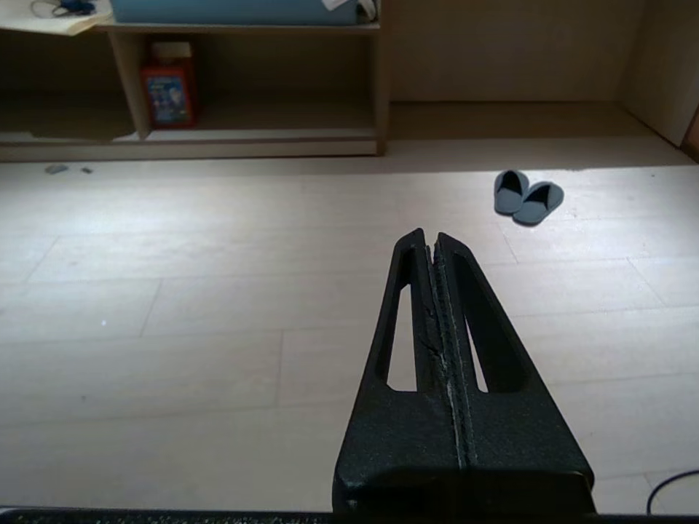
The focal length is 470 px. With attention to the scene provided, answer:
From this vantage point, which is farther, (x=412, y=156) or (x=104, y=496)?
(x=412, y=156)

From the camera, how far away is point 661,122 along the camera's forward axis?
179.7cm

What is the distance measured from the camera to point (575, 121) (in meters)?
1.931

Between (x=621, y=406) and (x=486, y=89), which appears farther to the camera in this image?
(x=486, y=89)

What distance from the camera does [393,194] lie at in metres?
1.464

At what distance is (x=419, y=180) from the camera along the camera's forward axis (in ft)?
5.020

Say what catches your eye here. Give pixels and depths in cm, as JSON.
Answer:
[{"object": "shoe shelf", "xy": [377, 87], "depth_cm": 155.4}]

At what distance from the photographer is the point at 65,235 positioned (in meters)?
1.306

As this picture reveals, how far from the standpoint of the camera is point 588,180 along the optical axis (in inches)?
60.40

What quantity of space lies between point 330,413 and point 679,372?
713 millimetres

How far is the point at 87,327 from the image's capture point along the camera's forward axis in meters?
1.043

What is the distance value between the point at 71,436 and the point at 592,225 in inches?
52.80

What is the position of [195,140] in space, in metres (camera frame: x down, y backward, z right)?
(-0.403, -1.621, -0.509)

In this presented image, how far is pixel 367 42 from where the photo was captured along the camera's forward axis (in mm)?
1848

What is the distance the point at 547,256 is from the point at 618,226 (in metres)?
0.301

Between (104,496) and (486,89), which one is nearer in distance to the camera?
(104,496)

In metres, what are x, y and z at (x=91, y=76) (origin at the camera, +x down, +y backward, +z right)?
(-0.721, -1.924, -0.998)

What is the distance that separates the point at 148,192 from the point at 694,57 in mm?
1954
